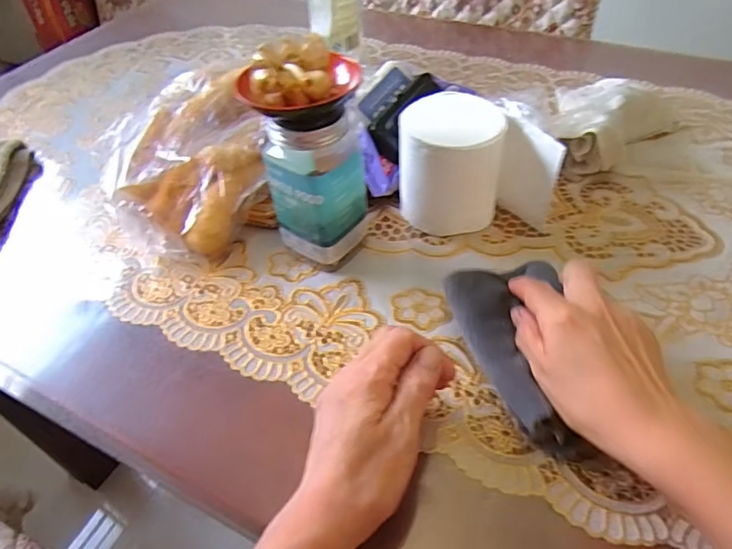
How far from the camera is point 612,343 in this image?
32.8 cm

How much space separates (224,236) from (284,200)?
0.295 feet

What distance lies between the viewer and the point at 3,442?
108.2 centimetres

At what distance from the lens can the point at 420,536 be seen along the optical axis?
328 mm

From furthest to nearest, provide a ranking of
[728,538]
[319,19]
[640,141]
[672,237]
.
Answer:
[319,19]
[640,141]
[672,237]
[728,538]

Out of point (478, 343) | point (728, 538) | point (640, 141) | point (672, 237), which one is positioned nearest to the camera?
point (728, 538)

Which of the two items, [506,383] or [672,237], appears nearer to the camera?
[506,383]

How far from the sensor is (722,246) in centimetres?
47.7

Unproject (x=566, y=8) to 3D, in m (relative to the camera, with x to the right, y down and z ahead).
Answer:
(0.359, -0.475, 0.929)

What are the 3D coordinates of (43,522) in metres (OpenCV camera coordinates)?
(-0.719, 0.553, 1.159)

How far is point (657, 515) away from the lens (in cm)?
32.4

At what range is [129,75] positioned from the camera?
0.81 meters

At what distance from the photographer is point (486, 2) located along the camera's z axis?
0.95 m

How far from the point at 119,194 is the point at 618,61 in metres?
0.86

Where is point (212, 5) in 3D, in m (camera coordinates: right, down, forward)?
(-0.317, -0.555, 1.076)

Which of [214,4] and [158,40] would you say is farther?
[214,4]

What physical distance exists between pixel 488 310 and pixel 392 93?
0.28 m

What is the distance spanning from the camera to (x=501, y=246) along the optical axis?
0.49 metres

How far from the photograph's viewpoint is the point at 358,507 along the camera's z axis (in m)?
0.28

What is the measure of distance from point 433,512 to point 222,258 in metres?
0.30

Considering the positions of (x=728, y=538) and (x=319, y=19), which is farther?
(x=319, y=19)

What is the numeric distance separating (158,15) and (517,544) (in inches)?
44.23

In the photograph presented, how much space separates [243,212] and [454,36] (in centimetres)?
73.6
